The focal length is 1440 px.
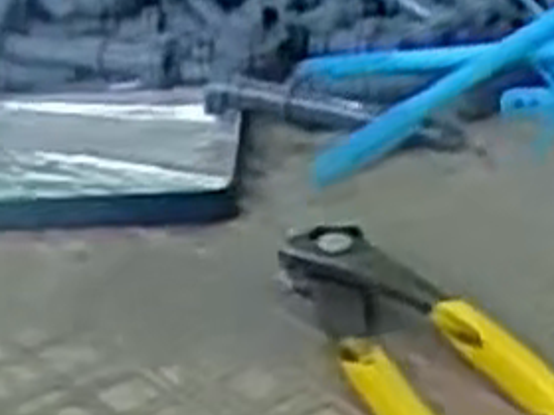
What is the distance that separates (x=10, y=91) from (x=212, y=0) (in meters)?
0.096

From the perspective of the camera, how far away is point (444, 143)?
52.2 cm

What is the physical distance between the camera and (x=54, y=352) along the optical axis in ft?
1.396

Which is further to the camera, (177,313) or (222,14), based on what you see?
(222,14)

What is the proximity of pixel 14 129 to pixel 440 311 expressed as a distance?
8.85 inches

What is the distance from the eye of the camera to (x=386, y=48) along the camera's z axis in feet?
1.906

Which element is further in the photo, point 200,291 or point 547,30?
point 547,30

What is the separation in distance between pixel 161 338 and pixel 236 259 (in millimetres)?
52

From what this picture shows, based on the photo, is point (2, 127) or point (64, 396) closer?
point (64, 396)

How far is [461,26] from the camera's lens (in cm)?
59.9

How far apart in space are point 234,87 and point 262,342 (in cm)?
13.9

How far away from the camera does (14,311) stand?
0.444m

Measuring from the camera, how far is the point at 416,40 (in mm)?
577

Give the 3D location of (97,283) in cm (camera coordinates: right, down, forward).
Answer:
(-5.8, 2.5, 46.5)

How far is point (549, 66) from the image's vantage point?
54.0cm

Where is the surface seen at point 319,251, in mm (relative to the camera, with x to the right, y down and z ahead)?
(13, 14, 444)

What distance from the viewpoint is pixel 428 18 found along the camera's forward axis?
1.919ft

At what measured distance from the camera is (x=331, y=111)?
0.543 meters

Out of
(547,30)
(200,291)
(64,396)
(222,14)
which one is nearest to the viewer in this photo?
(64,396)

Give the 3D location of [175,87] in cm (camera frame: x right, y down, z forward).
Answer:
(-4.0, -4.6, 56.2)

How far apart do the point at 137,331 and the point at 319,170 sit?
104mm

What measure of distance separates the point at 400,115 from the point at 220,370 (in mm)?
133

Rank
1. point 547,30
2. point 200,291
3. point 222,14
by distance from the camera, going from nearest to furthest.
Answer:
point 200,291 → point 547,30 → point 222,14
